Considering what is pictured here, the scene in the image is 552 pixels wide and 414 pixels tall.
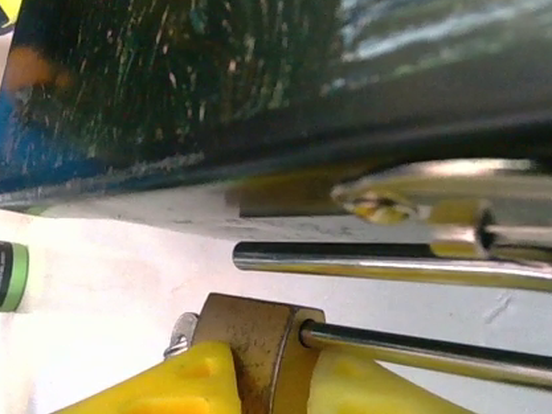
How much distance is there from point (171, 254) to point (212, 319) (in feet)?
0.375

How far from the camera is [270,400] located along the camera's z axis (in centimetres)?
7.7

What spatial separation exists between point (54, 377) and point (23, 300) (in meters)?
0.086

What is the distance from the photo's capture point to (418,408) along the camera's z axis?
6.9 centimetres

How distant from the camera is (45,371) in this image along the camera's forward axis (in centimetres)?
28.2

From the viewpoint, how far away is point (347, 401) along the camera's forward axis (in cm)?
7.2

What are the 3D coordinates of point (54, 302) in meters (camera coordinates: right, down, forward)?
(-0.124, 0.053, 0.290)

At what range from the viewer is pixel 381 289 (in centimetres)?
12.9

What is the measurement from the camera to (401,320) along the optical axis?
0.404 ft

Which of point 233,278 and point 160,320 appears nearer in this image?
point 233,278

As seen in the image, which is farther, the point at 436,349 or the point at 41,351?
the point at 41,351

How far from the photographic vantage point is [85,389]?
9.49 inches

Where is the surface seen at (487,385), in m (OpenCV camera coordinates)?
(0.042, 0.036, 0.108)

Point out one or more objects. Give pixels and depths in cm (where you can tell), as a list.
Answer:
- brass padlock (258,345): 8.3 cm
- clasp (473,205)
- starry box (367,17)

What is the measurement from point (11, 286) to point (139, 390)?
0.308 m

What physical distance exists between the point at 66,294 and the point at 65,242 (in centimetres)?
3.2

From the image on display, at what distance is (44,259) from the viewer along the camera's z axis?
0.316 metres

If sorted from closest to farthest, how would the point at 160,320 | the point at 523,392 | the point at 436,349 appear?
the point at 436,349 < the point at 523,392 < the point at 160,320
